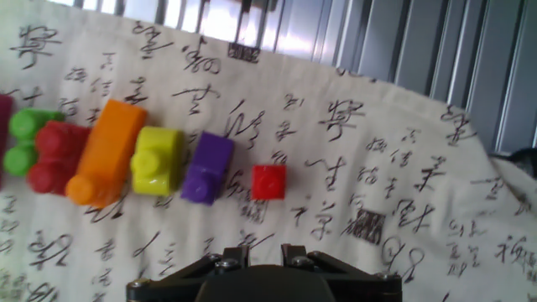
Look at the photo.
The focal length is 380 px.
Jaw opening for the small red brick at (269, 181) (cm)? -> 3.0 cm
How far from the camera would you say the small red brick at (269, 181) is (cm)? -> 32.8 cm
